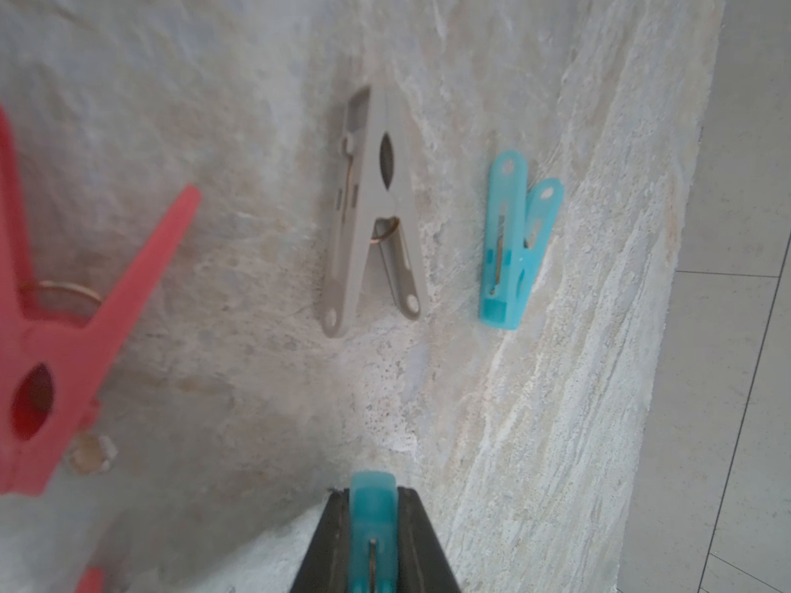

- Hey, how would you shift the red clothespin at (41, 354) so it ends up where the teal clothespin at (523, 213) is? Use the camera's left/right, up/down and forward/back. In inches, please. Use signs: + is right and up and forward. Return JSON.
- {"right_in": 4.1, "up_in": 1.5, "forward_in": 2.5}
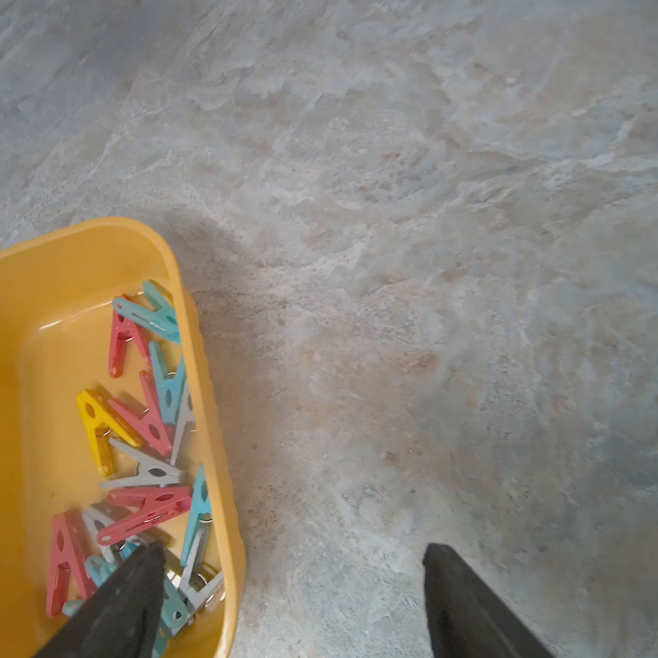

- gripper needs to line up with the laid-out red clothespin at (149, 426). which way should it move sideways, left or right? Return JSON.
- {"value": "left"}
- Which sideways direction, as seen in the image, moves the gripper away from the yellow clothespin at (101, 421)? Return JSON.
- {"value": "right"}
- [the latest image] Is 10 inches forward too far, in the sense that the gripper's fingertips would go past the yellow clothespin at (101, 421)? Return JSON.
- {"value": true}
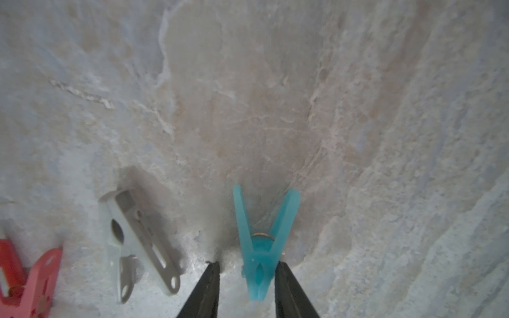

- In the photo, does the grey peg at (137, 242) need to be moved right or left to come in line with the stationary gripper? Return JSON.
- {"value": "right"}
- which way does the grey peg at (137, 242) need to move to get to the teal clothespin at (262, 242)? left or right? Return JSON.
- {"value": "right"}
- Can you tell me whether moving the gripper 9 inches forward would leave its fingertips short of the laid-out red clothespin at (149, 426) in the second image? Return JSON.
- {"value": false}
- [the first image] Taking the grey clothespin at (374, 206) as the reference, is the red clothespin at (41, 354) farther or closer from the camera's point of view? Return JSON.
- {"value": "closer"}
